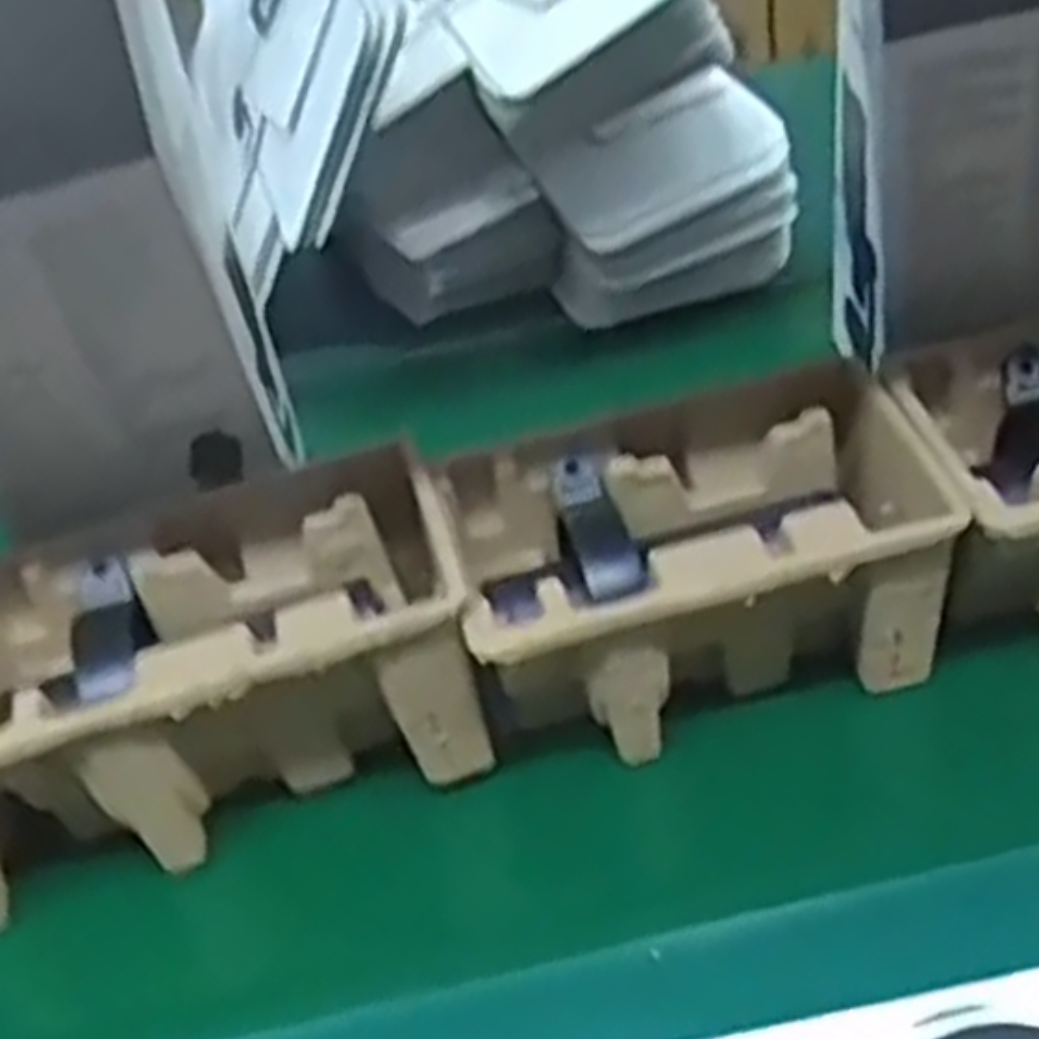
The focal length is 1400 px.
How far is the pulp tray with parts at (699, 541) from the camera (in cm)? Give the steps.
Endpoints: (463, 635), (964, 504)
Actual size ≈ 25.1 cm
Size in the image = √((964 - 463)² + (635 - 504)²) = 518 px
Depth = focal length × actual size / size in the image = 1400 × 25.1 / 518 = 67.8 cm
